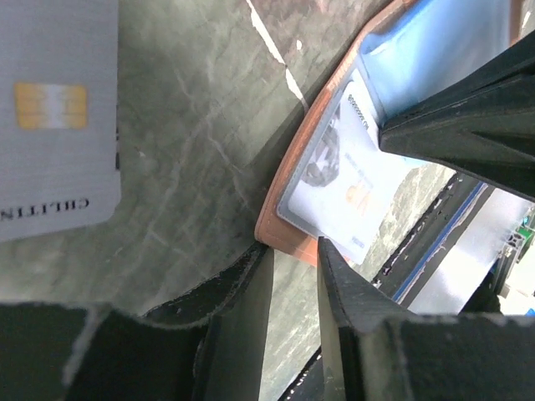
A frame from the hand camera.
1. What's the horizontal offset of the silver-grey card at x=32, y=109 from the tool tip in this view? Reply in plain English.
It's 4.4 centimeters left.
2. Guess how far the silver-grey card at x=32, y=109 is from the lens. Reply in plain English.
Looks like 6.4 centimeters.
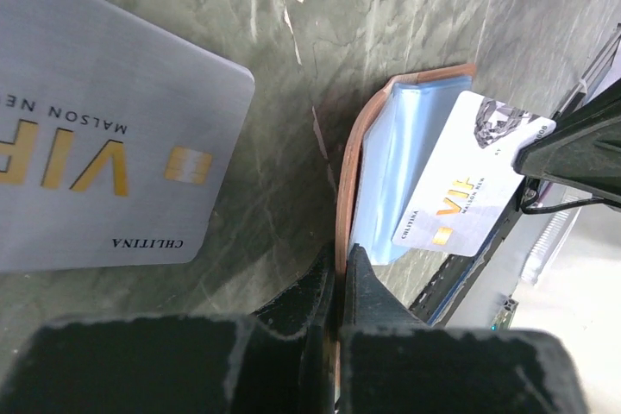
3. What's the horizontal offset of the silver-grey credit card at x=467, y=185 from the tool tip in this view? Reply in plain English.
It's 6.0 centimeters right.
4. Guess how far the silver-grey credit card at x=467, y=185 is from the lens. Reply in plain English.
Looks like 19.1 centimeters.
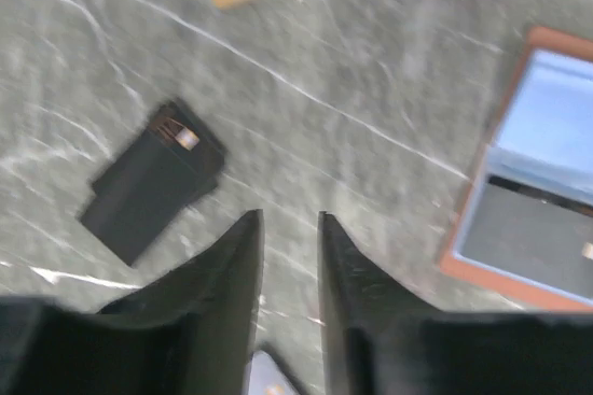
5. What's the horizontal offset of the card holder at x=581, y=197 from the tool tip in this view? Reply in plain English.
It's 16.7 centimeters right.
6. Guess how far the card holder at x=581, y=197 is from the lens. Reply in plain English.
Looks like 27.5 centimeters.
